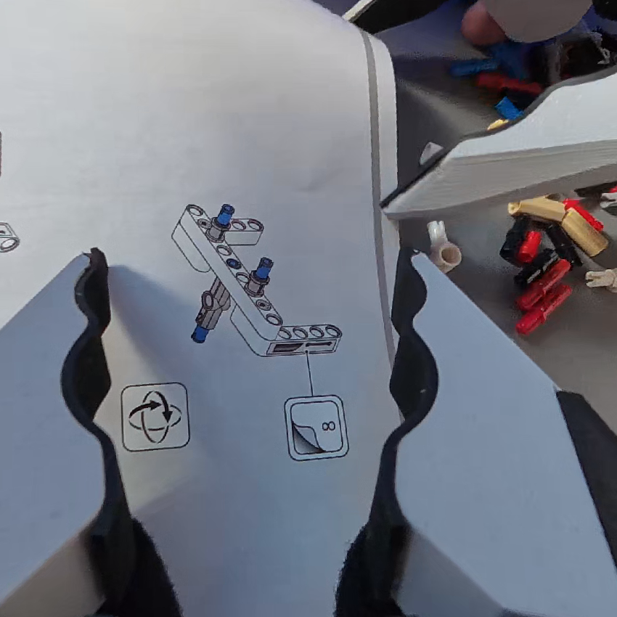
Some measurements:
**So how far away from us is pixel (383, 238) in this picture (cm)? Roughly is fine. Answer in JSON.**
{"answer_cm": 18}

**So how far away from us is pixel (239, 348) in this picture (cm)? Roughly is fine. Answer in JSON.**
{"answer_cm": 15}

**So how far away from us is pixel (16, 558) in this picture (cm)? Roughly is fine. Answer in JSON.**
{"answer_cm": 6}

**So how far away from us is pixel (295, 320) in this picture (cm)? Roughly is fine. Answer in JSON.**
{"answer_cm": 16}

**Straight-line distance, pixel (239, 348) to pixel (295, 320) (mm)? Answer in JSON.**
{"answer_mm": 18}

